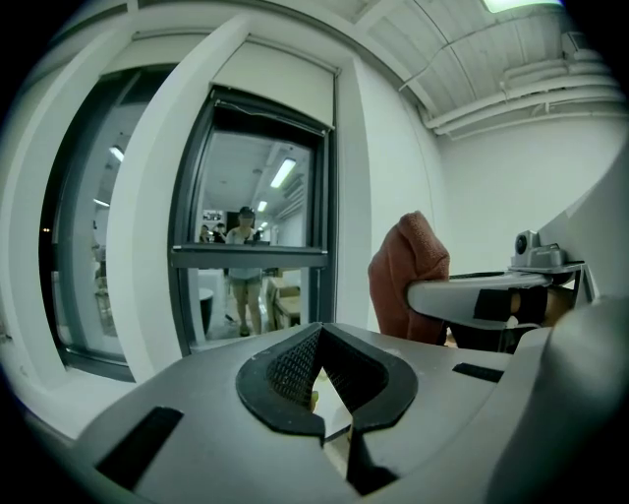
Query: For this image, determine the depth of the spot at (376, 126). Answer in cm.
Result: About 64.7 cm from the camera.
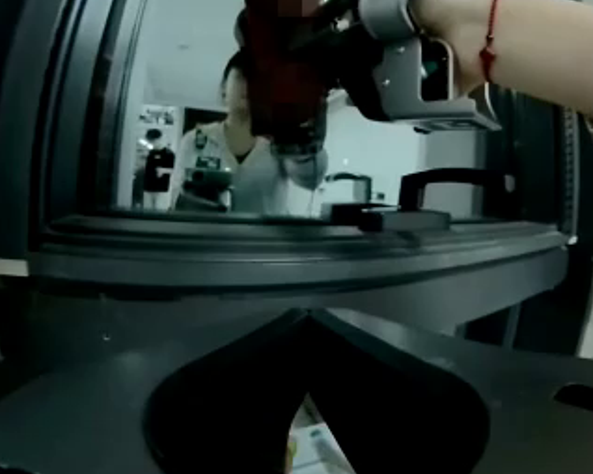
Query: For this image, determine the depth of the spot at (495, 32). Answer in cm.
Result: About 10.7 cm from the camera.
